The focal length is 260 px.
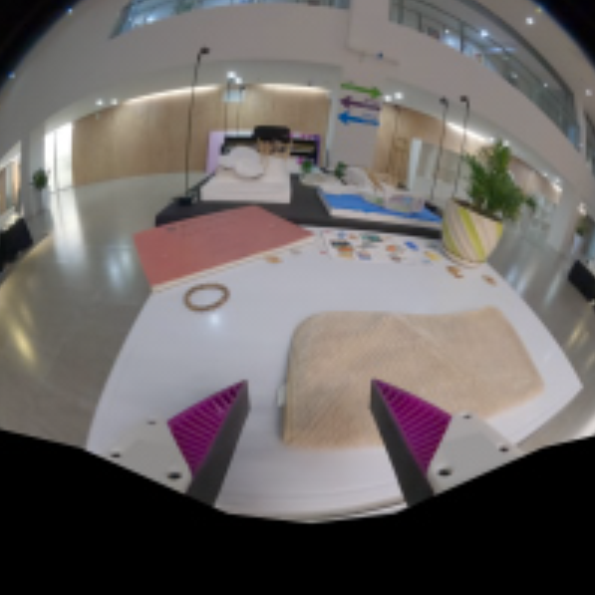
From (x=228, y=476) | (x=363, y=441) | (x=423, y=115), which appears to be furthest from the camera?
(x=423, y=115)

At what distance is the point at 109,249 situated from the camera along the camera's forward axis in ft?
6.831

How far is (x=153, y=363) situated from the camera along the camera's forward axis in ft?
0.912

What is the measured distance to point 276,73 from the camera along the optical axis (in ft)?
9.873

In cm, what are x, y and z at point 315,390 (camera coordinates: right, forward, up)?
(1.8, 26.6, -9.9)

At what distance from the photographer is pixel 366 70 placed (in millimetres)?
2359

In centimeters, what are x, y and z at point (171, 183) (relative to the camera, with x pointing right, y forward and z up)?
(-237.7, 414.5, 208.0)

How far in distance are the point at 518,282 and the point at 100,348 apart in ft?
13.525

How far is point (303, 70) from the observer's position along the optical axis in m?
2.763

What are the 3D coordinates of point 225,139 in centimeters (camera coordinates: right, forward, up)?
(-108.4, 321.6, 229.4)

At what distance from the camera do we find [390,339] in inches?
13.12

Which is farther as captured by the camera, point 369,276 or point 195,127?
point 195,127

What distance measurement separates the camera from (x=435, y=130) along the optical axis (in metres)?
4.367

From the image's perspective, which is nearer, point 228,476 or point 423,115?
point 228,476

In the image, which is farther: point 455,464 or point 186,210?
point 186,210

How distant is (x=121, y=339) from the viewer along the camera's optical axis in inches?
49.57

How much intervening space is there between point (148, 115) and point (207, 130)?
1602 mm

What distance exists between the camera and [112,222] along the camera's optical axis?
261.9cm

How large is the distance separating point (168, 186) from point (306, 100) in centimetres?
325.6

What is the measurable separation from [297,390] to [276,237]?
1.268 feet

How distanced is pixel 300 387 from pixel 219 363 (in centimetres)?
10.1

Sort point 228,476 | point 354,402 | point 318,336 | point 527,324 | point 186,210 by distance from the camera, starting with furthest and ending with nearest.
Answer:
point 186,210 > point 527,324 > point 318,336 > point 354,402 > point 228,476

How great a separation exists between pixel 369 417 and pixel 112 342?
1.525 meters
